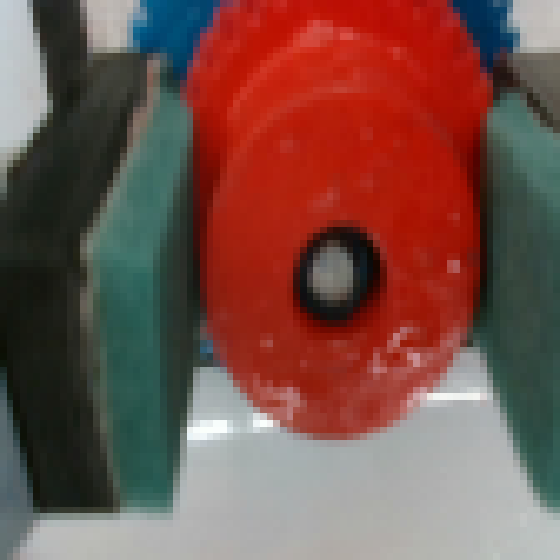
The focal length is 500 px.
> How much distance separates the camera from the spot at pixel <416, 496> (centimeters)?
36.4
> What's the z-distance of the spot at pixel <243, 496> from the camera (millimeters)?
357
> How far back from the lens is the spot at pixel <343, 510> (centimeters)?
36.1
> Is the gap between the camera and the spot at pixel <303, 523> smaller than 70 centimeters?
Yes
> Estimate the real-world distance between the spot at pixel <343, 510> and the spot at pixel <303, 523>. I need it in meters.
0.032
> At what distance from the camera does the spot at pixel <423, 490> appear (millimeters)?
364
